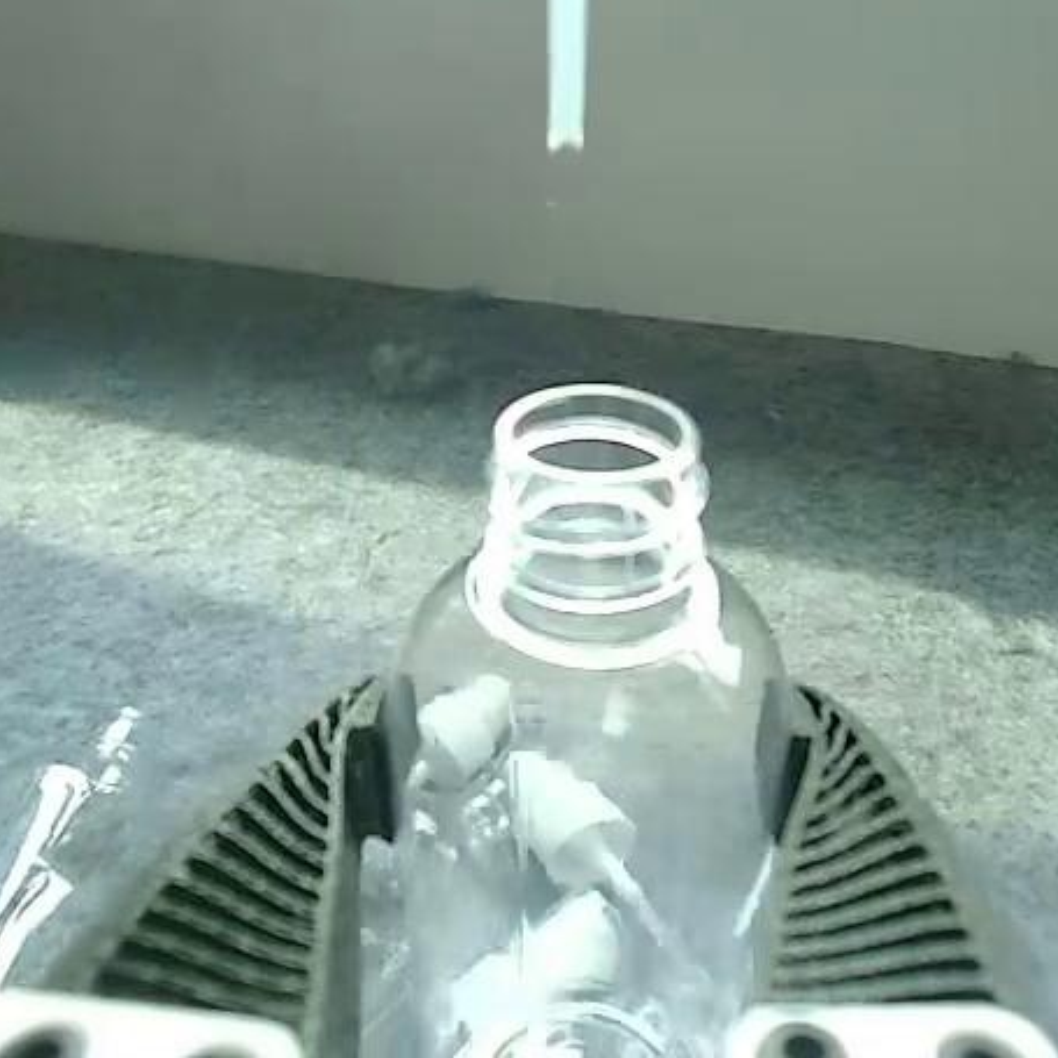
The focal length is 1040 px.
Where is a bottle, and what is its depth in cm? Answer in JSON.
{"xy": [589, 663], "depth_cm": 10.7}
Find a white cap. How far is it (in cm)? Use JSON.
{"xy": [466, 721], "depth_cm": 11.0}
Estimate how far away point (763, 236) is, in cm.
44.6
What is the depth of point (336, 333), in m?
0.49
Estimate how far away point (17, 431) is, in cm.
43.1
